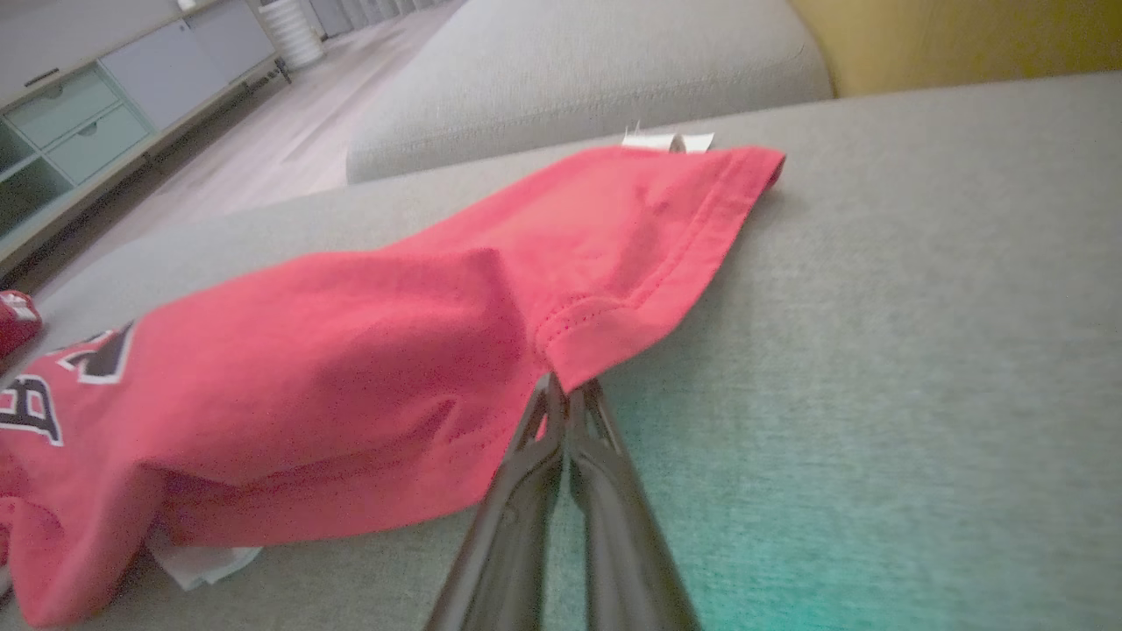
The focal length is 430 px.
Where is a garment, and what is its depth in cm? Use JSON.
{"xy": [351, 376], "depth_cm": 12.3}
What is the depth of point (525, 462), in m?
0.079
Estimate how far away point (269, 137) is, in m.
1.885
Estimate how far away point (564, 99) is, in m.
0.433
